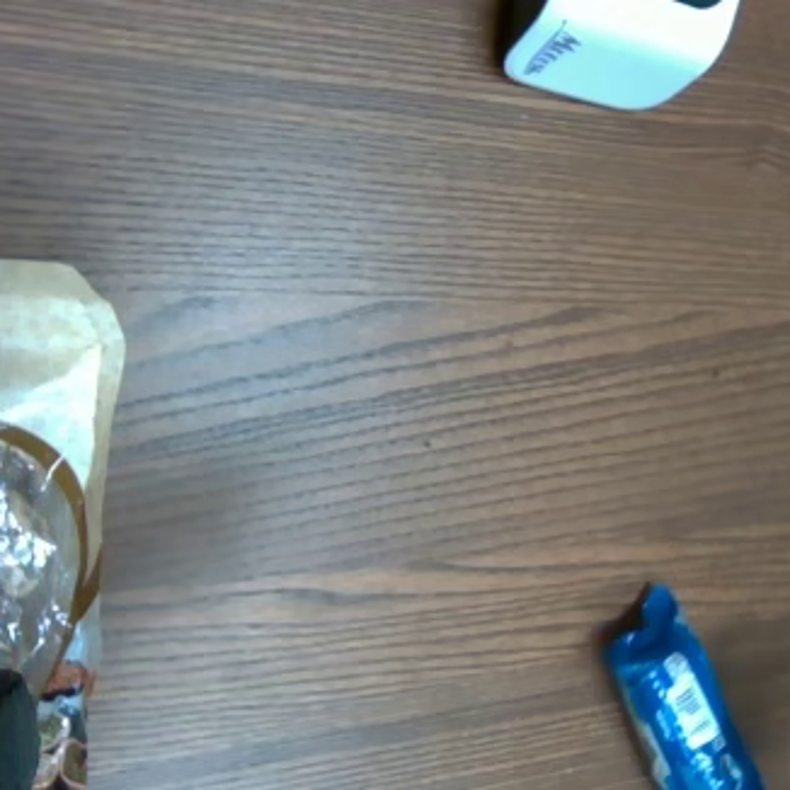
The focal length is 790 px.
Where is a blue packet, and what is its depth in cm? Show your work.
Location: (665, 677)
Edge pixels: (645, 746), (726, 714)
Apparent size = √((726 − 645)² + (746 − 714)²) = 87 px
Physical size ≈ 4.4 cm
Depth = focal length × physical size / apparent size = 790 × 4.4 / 87 = 40.0 cm
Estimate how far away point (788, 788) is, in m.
0.46
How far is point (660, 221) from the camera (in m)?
0.41
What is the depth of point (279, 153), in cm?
32.9
